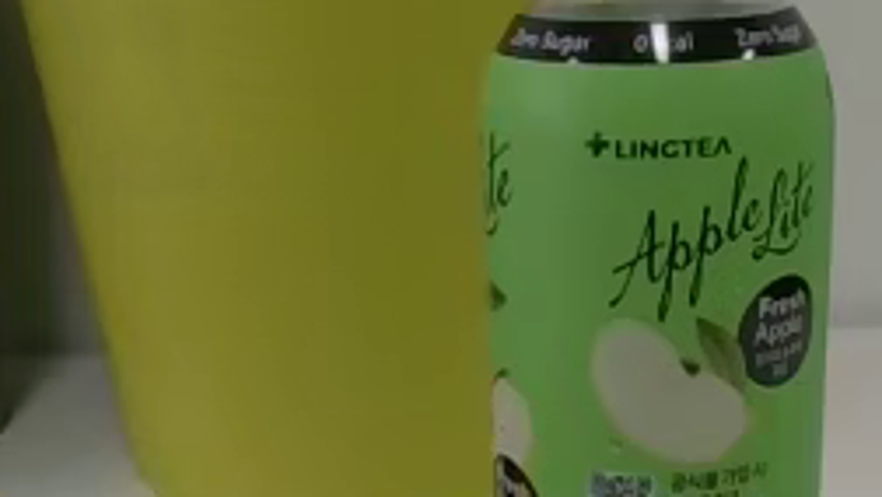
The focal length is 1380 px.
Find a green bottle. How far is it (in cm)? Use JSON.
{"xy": [656, 173], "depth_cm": 21.9}
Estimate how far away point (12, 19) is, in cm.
50.6
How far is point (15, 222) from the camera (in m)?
0.545
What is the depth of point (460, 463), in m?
0.428
